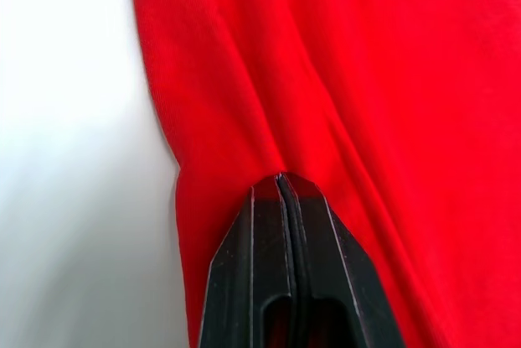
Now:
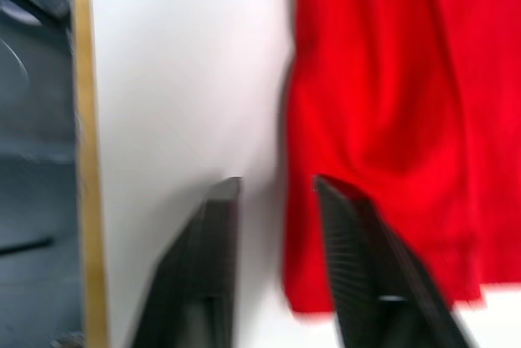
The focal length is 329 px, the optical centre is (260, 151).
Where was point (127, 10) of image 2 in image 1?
out of view
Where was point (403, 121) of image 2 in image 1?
out of view
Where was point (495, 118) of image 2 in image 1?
out of view
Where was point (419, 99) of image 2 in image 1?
out of view
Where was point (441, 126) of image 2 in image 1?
out of view
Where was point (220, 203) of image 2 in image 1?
on the gripper
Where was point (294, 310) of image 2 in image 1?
out of view
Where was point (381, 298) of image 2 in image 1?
on the gripper
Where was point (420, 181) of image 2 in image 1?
out of view
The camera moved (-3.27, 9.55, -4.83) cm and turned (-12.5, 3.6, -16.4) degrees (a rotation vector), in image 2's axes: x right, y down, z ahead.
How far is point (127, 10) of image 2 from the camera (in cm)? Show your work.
Match in image 1: out of view, so can't triangulate
Depth by eye ~ 12.0 cm
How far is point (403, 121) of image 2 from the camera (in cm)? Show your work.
Match in image 1: out of view, so can't triangulate
Depth by eye ~ 12.7 cm
